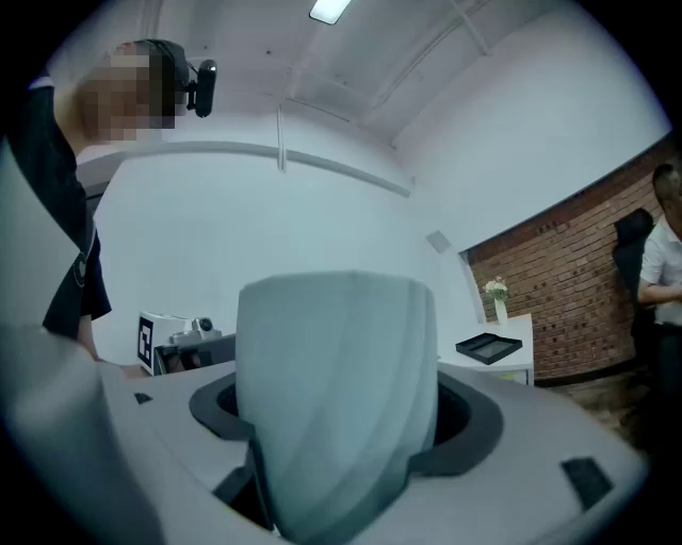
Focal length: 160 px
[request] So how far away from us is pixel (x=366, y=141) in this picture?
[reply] 4.4 feet or so.
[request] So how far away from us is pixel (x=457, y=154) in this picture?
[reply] That's 3.6 feet.
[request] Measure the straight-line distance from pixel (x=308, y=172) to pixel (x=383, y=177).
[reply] They're about 2.2 feet apart.
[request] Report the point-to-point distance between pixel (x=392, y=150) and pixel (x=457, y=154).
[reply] 2.5 feet or so.
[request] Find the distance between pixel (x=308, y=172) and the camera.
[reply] Close to 2.9 feet.
